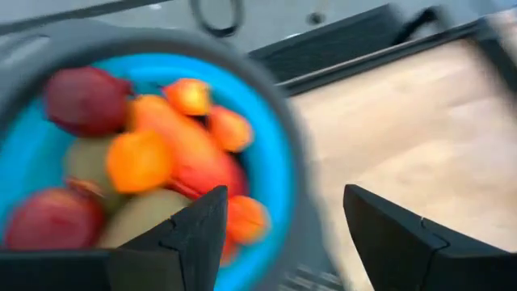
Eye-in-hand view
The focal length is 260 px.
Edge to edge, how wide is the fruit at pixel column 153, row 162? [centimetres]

Probably around 3.9 centimetres.

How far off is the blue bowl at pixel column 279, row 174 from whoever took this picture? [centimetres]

I'd estimate 19.0 centimetres.

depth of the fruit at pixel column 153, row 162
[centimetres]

About 15.9 centimetres.

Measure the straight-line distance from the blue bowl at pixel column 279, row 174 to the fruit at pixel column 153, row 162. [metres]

Looks like 0.085 metres.

